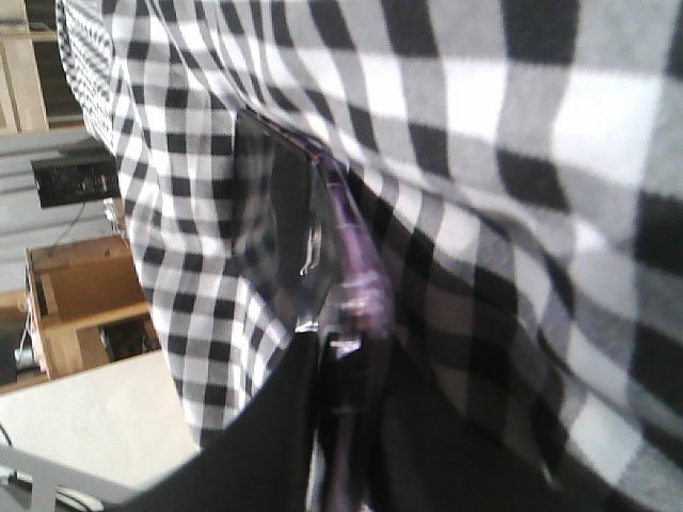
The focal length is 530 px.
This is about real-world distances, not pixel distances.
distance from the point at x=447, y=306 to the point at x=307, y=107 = 5.6 cm.
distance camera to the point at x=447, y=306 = 10.8 cm.
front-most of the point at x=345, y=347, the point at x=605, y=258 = The point at x=605, y=258.
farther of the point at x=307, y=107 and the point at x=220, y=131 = The point at x=220, y=131.
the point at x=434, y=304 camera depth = 11.1 cm.
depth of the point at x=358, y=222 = 12.3 cm.
